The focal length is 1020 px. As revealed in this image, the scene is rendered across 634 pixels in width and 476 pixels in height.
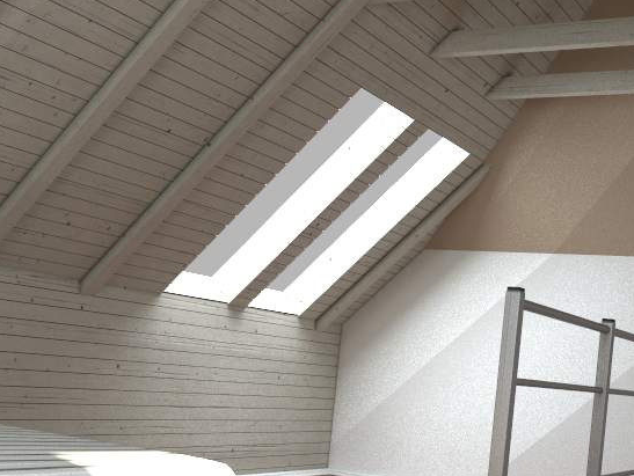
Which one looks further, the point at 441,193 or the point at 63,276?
the point at 441,193

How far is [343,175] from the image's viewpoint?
15.1 feet

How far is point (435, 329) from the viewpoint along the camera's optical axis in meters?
5.46

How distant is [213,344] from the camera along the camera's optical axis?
15.5 feet

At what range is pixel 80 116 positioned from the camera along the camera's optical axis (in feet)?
10.7

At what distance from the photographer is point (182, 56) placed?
3.34 m

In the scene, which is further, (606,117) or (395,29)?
(606,117)

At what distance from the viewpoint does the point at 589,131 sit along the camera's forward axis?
481 cm

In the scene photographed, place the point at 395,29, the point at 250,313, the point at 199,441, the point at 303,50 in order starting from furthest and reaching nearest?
the point at 250,313
the point at 199,441
the point at 395,29
the point at 303,50

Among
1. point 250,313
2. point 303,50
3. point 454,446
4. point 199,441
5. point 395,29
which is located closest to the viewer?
point 303,50

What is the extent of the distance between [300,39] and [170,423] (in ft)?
5.96

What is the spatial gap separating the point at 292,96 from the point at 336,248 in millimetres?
1576

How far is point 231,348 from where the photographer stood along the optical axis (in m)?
4.83

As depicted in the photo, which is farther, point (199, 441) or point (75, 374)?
point (199, 441)

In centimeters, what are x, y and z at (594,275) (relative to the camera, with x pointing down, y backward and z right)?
(19, -507, 138)

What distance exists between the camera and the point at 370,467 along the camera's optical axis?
18.1 ft

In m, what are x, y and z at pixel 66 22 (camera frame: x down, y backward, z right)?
(-0.60, -2.97, -0.70)

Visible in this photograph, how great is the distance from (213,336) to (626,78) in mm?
2126

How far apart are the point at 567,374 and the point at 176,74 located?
268 cm

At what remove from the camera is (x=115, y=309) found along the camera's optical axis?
13.6 feet

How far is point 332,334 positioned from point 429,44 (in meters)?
2.07

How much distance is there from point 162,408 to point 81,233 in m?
1.02

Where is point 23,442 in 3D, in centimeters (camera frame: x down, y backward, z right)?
(31, -153, -45)
